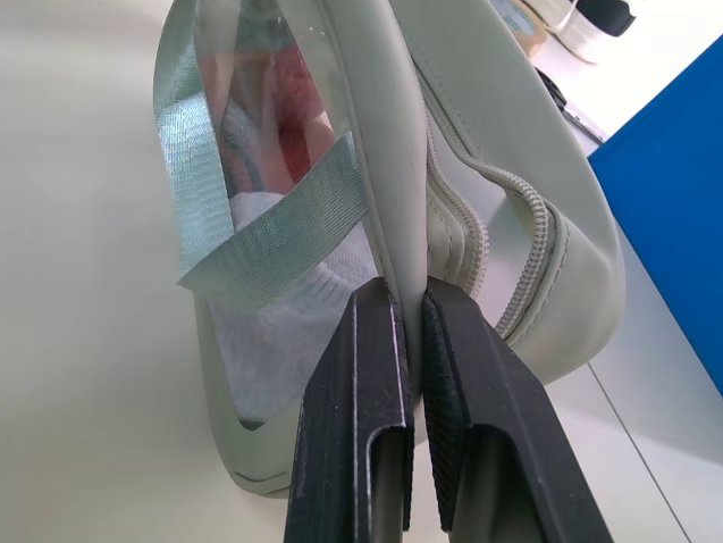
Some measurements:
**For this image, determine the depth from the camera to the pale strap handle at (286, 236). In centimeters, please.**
11.2

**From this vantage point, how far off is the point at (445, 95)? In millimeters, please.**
128

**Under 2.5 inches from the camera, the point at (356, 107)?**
no

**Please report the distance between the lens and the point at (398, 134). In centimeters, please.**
8.8

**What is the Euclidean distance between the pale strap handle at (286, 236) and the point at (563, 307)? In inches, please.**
2.6

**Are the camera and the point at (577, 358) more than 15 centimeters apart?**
no

